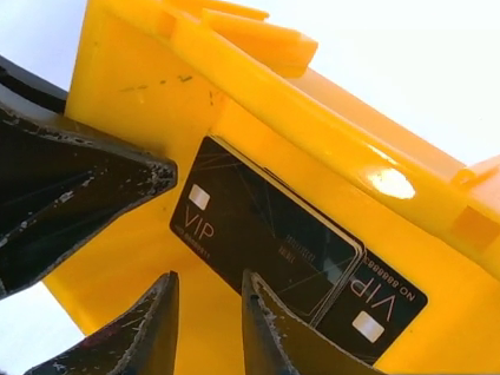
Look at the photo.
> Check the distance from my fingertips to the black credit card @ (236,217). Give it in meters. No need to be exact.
I'd put it at 0.05 m.
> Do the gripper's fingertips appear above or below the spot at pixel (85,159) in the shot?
In the shot, the gripper's fingertips are below the spot at pixel (85,159).
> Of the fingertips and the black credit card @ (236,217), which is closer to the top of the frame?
The black credit card @ (236,217) is closer to the top edge than the fingertips.
